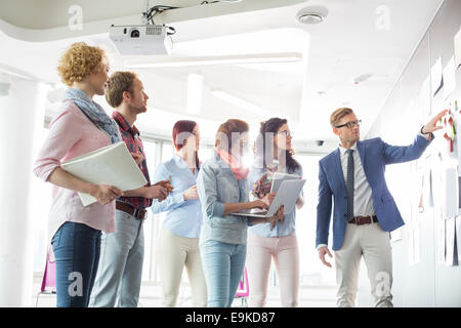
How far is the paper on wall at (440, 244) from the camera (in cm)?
291.8
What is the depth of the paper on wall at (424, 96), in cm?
343.4
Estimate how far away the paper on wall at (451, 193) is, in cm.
267.8
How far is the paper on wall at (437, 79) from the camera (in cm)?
313.5
